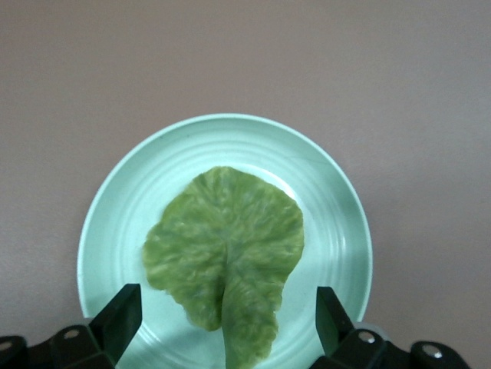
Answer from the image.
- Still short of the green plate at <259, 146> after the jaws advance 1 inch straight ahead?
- yes
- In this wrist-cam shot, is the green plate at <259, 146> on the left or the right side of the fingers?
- right
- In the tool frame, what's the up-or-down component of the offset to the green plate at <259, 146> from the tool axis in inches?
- 3.5 inches up
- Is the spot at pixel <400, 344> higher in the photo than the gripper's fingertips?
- no
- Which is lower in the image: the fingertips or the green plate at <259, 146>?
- the fingertips
